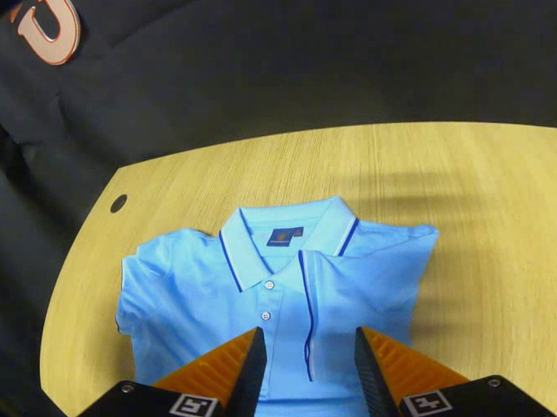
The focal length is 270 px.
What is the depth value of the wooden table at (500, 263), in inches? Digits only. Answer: 7.2
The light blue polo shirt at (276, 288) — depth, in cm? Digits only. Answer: 25.4
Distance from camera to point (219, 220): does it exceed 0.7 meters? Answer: Nope
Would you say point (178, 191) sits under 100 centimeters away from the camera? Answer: Yep
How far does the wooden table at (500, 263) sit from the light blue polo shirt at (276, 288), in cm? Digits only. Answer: 22.8
